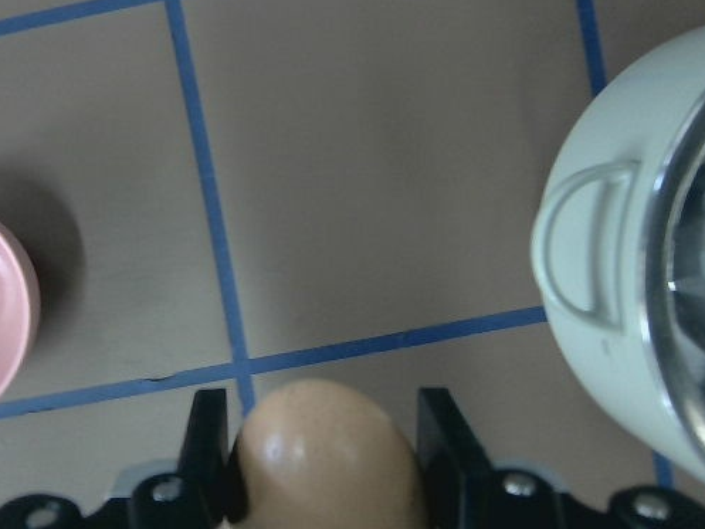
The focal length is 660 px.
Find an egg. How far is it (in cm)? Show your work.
Location: (325, 458)
Edge pixels: (236, 453), (413, 453)
Span in pixels = 413 - 236 = 177 px
True span ≈ 3.6 cm
Depth = focal length * true span / span in pixels = 660 * 3.6 / 177 = 13.4 cm
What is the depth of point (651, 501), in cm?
10.3
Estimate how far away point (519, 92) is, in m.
0.408
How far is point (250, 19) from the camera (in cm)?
40.6
